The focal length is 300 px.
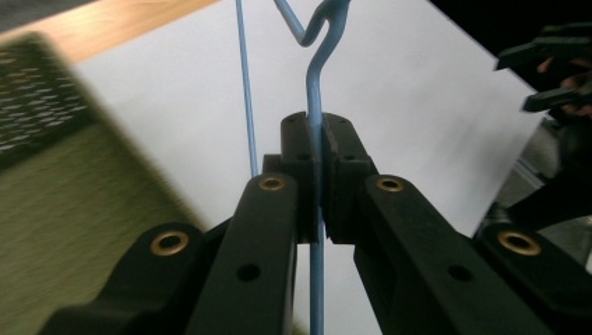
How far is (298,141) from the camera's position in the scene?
9.7cm

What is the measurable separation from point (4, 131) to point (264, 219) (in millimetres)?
330

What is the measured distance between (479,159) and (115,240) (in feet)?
1.608

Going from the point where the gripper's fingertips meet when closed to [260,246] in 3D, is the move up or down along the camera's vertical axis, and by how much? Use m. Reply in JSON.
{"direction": "down", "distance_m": 0.019}

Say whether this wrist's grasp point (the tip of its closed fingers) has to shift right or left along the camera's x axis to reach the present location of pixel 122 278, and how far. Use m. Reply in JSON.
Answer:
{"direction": "left", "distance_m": 0.035}

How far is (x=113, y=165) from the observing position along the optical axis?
31.9 cm

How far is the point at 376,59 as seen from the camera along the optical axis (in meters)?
0.485

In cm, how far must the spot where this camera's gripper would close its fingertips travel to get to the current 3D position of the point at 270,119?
29.5

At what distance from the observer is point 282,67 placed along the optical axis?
0.432 meters

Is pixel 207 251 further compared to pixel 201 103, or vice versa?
pixel 201 103

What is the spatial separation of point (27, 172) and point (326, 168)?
0.340m

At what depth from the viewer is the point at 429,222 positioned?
0.209 ft

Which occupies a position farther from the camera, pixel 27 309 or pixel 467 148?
pixel 467 148

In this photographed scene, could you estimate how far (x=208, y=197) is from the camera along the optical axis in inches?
13.24

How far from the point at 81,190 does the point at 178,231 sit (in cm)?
30.5

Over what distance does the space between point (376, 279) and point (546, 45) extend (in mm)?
427

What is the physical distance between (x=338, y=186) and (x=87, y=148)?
13.04 inches

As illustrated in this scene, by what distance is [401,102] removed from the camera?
18.21 inches

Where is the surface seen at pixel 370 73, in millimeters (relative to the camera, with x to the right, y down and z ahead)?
(116, -147, 471)

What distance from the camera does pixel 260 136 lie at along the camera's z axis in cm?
38.2

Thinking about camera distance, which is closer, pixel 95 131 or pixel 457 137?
pixel 95 131

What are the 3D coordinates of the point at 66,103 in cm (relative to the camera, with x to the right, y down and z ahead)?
(-22.5, -6.2, 29.4)

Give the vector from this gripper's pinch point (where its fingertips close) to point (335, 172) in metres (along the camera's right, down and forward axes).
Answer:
(0.006, 0.006, -0.024)

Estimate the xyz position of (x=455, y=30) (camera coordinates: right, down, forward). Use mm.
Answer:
(303, -261, 570)

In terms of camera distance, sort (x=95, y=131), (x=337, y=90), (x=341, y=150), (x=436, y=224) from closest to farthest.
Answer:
(x=436, y=224)
(x=341, y=150)
(x=95, y=131)
(x=337, y=90)

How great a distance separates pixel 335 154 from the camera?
8.6 cm

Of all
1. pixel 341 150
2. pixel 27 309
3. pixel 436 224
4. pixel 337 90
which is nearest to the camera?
pixel 436 224
